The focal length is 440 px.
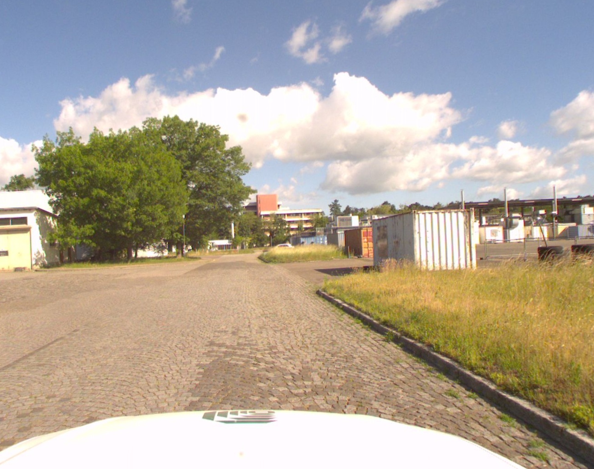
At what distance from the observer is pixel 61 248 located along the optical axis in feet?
121

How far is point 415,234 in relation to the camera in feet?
61.2

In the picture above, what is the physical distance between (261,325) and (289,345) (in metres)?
1.79

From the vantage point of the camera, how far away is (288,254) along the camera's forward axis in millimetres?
40494

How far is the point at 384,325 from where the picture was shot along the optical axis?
811cm

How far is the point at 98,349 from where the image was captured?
21.6 feet

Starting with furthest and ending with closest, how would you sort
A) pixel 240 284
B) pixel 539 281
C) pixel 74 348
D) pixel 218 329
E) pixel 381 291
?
pixel 240 284 → pixel 381 291 → pixel 539 281 → pixel 218 329 → pixel 74 348

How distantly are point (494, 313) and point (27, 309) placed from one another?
11.7 metres

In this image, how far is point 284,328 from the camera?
8.30 m

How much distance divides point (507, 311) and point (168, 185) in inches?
1442

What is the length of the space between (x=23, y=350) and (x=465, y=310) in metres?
7.12

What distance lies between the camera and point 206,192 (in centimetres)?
5234

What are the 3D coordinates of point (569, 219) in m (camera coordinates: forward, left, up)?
(85.46, -46.27, 2.47)

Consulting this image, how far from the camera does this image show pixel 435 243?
18725 millimetres

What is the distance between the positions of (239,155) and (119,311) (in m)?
45.6

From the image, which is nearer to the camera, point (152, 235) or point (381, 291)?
point (381, 291)

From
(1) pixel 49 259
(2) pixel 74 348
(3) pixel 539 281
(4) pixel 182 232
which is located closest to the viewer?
(2) pixel 74 348

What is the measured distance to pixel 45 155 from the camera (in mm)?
37102

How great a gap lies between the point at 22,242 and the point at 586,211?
278 feet

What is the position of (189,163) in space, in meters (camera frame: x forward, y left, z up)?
(49.79, 12.65, 8.01)

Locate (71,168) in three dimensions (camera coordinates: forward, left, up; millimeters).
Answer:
(35696, 19405, 5572)

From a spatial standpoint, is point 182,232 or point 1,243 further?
point 182,232

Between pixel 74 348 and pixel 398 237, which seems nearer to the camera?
pixel 74 348
